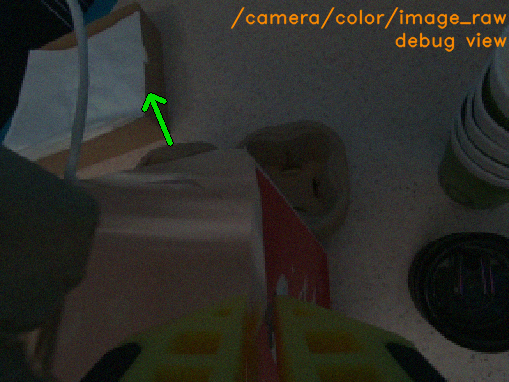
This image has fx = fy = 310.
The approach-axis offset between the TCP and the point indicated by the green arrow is 373 millimeters.
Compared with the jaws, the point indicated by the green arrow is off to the left.
